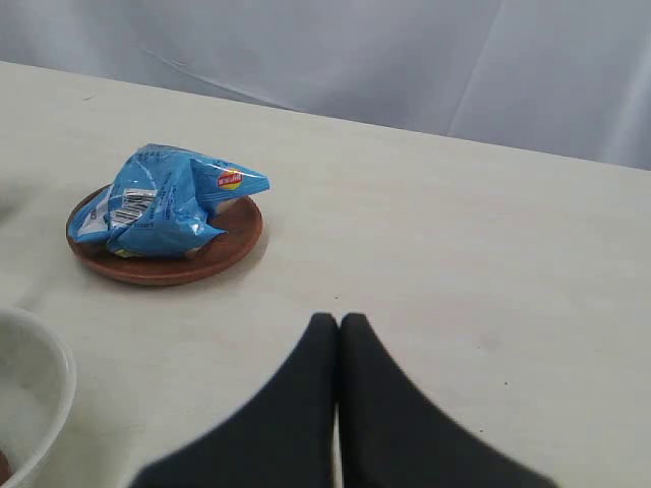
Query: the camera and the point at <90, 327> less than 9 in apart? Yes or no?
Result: no
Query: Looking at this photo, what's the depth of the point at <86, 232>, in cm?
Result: 38.3
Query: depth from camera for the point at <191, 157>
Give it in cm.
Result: 41.5
